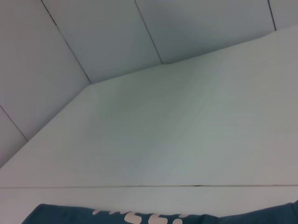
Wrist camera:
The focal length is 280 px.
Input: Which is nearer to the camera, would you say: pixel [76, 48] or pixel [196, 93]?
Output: Pixel [196, 93] is closer.
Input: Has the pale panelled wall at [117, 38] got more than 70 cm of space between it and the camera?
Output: Yes
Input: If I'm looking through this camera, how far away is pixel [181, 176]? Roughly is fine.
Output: 49 cm, roughly.
